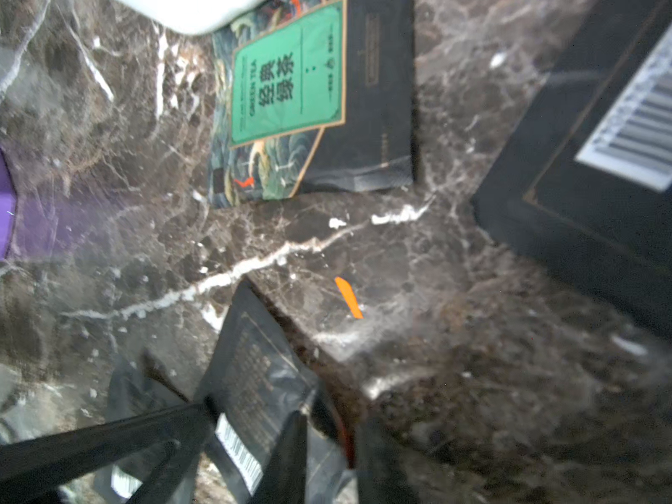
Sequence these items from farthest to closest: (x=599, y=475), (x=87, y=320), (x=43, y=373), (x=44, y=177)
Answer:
1. (x=43, y=373)
2. (x=44, y=177)
3. (x=87, y=320)
4. (x=599, y=475)

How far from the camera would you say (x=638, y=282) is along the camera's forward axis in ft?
0.204

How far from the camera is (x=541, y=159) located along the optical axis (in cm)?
7.0

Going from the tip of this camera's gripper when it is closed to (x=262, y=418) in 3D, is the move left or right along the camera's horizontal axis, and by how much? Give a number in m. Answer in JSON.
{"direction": "left", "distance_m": 0.029}

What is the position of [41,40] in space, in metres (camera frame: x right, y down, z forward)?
(-0.237, -0.159, 0.224)

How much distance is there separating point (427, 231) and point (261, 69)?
0.267 ft

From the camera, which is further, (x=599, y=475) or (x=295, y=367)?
(x=295, y=367)

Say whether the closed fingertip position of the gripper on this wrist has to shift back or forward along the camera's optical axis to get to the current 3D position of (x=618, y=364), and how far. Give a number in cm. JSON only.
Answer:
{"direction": "back", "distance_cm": 2.9}

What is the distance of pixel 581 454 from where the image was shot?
69 millimetres

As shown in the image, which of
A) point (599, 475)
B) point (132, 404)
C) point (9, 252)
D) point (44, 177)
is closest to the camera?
point (599, 475)

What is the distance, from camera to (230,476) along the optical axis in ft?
0.426

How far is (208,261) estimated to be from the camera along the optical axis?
135mm

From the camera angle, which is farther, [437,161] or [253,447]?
[253,447]

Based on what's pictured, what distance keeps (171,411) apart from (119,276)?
10.4cm

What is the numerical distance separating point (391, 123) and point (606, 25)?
0.156 ft

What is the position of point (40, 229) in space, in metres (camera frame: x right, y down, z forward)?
(-0.271, -0.019, 0.250)

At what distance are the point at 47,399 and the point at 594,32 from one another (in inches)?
17.17

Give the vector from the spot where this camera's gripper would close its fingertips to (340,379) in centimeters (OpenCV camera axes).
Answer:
(0.4, -1.0, 0.7)

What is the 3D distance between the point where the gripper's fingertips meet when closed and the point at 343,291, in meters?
0.040

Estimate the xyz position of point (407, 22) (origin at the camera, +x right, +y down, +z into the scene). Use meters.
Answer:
(0.020, -0.060, 0.081)

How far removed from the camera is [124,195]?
0.171 meters

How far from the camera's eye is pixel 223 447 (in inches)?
5.17

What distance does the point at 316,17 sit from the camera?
93 mm

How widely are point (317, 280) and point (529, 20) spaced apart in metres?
0.088

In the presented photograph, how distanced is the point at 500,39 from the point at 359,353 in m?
0.092

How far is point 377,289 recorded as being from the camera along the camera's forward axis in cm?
9.3

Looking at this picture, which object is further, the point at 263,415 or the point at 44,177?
the point at 44,177
